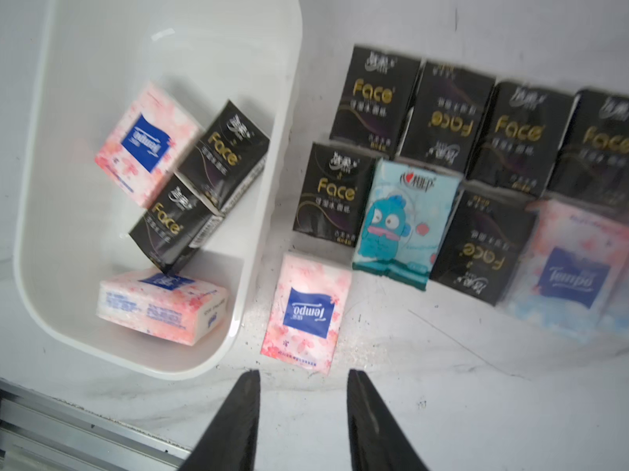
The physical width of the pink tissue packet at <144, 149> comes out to 6.3 cm.
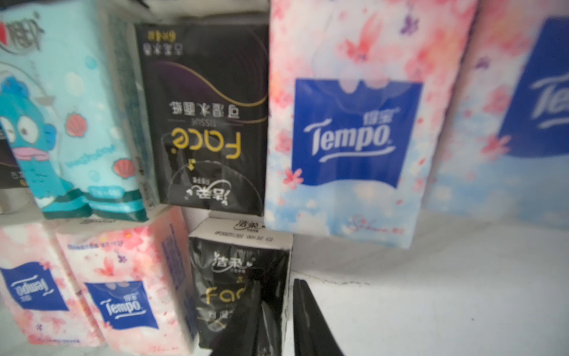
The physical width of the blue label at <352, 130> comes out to 3.2 cm.
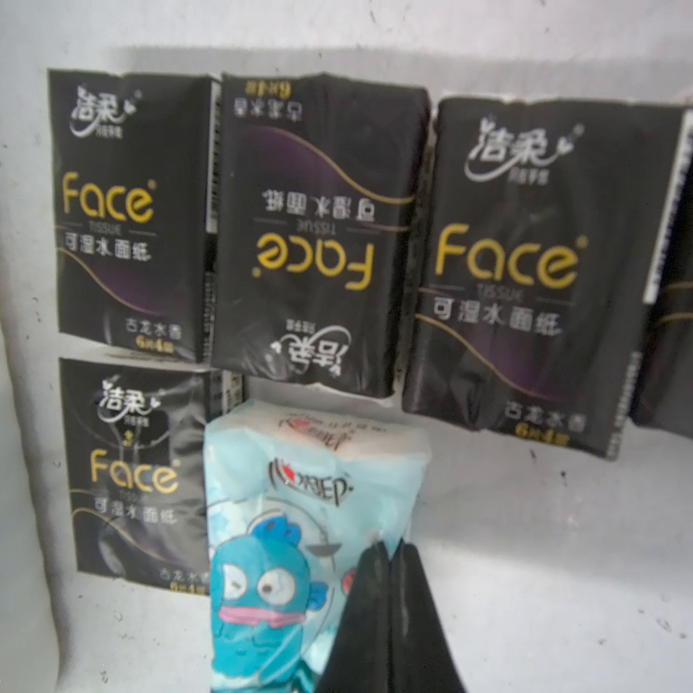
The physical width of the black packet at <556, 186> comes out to 4.3 cm.
